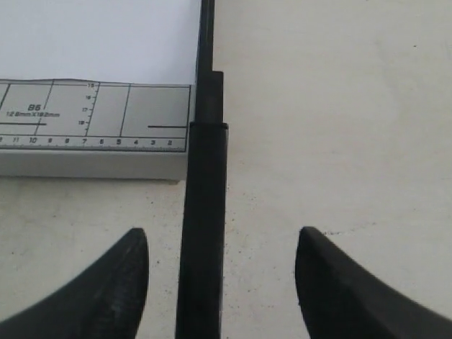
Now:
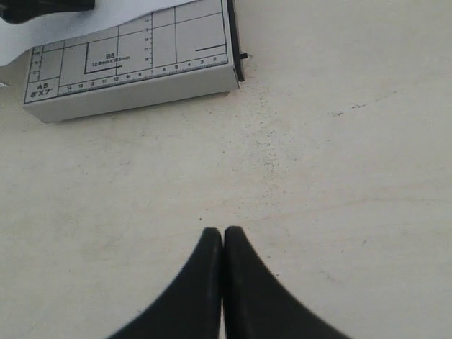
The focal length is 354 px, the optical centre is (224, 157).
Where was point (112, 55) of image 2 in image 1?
[37, 107]
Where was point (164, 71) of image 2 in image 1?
[101, 144]
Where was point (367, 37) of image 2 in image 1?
[348, 150]
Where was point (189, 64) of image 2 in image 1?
[136, 142]
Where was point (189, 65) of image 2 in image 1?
[136, 144]
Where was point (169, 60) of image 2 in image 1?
[111, 130]
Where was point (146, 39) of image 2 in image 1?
[88, 97]
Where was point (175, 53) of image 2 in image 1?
[121, 124]
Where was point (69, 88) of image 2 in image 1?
out of view
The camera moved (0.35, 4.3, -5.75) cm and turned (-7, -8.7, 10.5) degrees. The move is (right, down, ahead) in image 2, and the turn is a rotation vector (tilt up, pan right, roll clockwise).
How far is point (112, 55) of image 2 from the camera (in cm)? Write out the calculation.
Same point in image 1: (37, 107)
Lens distortion: small
Corrected for the turn = (37, 107) rotated by (7, 8.7, -10.5) degrees = (89, 96)
Shift in y = 96 - 55 = 41 px
Pixels from centre = 96 - 157 = -61 px
Depth = (focal length * move down - pixels from centre * move ahead) / shift = (354 * 4.3 - (-61) * (-5.75)) / 41 = (1522.2 - 350.75) / 41 = 1171.45 / 41 = 28.6 cm
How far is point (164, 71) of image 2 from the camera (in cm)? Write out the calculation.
Same point in image 1: (101, 144)
Lens distortion: small
Corrected for the turn = (101, 144) rotated by (7, 8.7, -10.5) degrees = (154, 119)
Shift in y = 119 - 71 = 48 px
Pixels from centre = 119 - 157 = -38 px
Depth = (focal length * move down - pixels from centre * move ahead) / shift = (354 * 4.3 - (-38) * (-5.75)) / 48 = (1522.2 - 218.5) / 48 = 1303.7 / 48 = 27.2 cm
